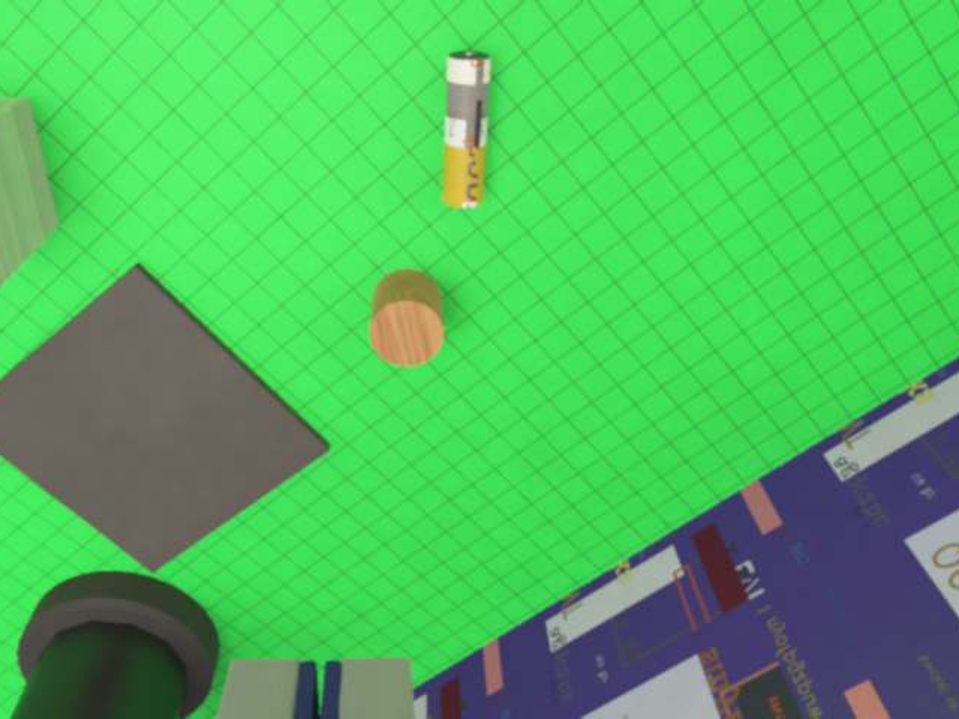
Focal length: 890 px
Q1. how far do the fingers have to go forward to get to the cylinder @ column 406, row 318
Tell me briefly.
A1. The cylinder @ column 406, row 318: 19.9 cm.

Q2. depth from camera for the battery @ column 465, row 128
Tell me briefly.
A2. 29.4 cm.

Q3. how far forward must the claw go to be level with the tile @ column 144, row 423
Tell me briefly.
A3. Close to 22.1 cm.

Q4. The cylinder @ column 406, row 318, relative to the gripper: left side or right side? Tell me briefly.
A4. Easy: right.

